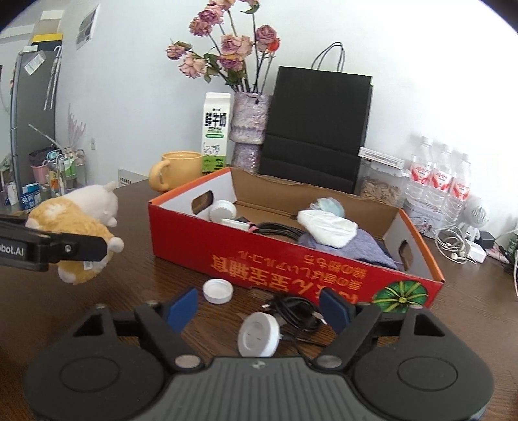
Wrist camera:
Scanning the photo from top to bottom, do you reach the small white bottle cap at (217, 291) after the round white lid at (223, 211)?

Yes.

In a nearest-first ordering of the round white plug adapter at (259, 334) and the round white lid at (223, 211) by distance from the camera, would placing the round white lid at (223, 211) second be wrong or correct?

Correct.

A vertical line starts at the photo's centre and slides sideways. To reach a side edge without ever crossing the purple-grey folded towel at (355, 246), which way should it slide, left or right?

Left.

